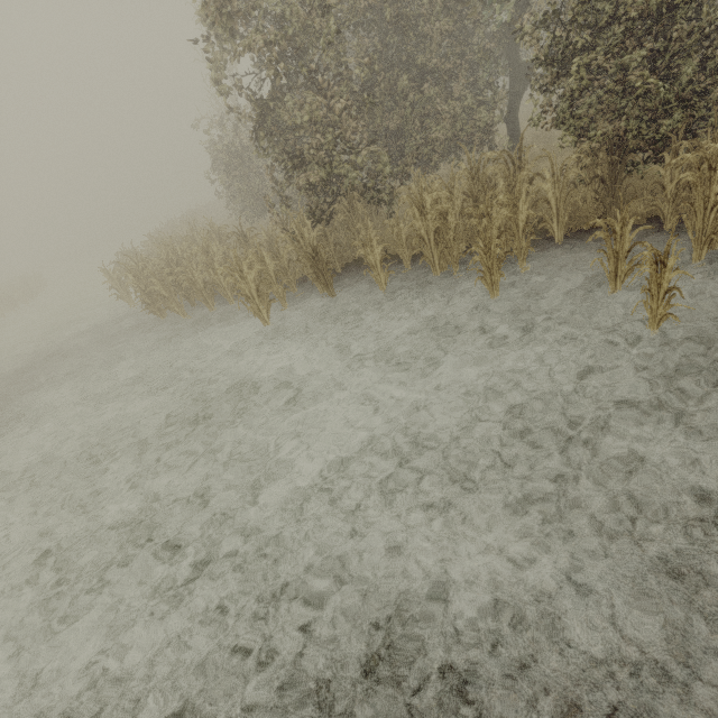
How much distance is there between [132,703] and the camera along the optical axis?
9.98ft

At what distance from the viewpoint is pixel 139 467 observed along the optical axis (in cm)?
577

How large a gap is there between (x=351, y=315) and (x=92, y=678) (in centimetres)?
622

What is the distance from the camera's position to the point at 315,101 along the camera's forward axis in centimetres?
787

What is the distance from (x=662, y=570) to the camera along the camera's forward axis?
2.59 metres

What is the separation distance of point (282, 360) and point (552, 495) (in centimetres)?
515

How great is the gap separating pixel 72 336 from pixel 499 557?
57.6 ft

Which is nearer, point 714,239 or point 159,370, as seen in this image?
point 714,239

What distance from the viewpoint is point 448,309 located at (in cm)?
651

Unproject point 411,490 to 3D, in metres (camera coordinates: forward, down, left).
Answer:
(3.80, 1.40, -0.55)

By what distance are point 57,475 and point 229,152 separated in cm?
1408

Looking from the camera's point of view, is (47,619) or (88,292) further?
(88,292)

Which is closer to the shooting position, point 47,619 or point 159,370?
point 47,619

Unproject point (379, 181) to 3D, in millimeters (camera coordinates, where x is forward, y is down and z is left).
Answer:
(9953, -4930, -575)

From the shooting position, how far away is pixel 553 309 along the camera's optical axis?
5.47 metres

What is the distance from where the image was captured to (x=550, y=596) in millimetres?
2693

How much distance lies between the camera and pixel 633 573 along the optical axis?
2.63 metres

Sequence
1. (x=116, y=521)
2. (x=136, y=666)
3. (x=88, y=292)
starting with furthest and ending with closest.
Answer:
(x=88, y=292)
(x=116, y=521)
(x=136, y=666)

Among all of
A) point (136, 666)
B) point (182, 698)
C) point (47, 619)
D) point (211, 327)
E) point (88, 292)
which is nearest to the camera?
point (182, 698)

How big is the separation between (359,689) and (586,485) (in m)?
2.49

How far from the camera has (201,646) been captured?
3236 millimetres

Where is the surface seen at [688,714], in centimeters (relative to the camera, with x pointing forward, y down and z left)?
(204, 202, -187)

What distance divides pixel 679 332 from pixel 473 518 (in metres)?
3.43
